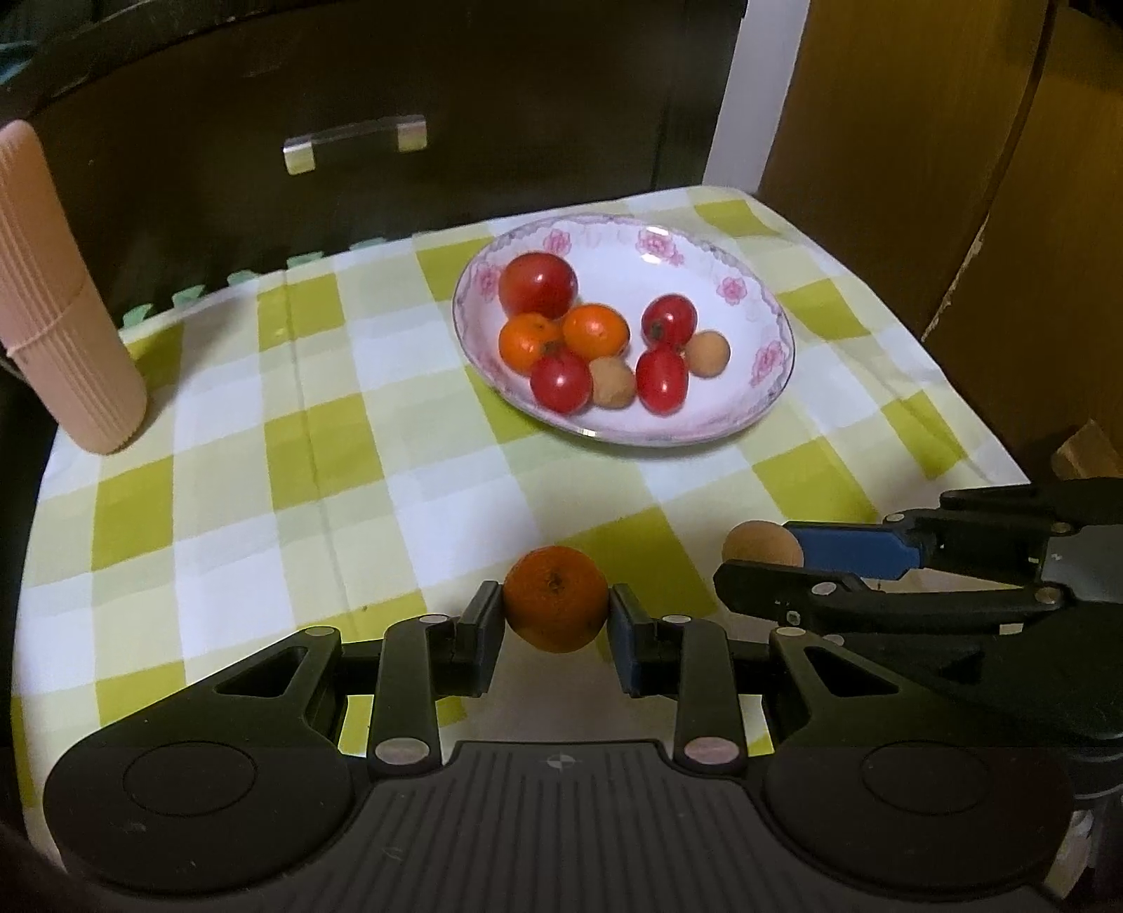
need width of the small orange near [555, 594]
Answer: Looks like 3 centimetres.
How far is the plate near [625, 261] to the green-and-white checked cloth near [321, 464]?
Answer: They're about 22 centimetres apart.
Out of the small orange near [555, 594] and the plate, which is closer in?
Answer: The small orange.
